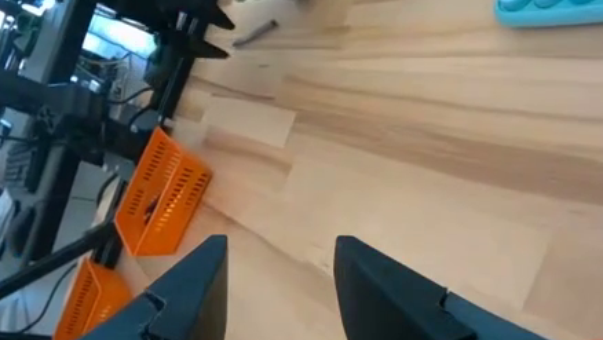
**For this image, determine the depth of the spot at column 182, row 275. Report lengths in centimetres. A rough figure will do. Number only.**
8

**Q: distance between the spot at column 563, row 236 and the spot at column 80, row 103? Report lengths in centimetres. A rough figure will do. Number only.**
60

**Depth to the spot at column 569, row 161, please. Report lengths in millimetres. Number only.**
278

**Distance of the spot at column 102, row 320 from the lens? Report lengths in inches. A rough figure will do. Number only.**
24

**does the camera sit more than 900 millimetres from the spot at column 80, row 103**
no

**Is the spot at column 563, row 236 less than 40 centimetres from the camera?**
yes

